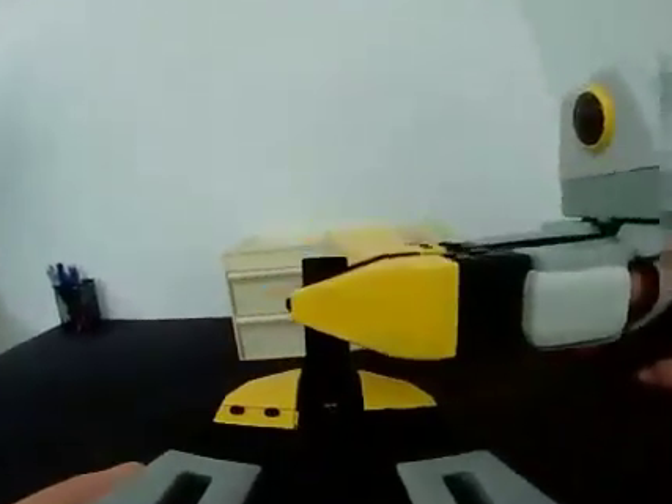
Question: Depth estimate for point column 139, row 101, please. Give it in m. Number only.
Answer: 0.535

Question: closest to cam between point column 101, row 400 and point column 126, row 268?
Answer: point column 101, row 400

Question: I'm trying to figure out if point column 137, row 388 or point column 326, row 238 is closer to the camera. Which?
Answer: point column 137, row 388

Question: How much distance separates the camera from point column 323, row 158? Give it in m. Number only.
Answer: 0.591

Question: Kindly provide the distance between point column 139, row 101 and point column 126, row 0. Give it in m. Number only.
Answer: 0.293

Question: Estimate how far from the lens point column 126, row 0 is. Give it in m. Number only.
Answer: 0.489

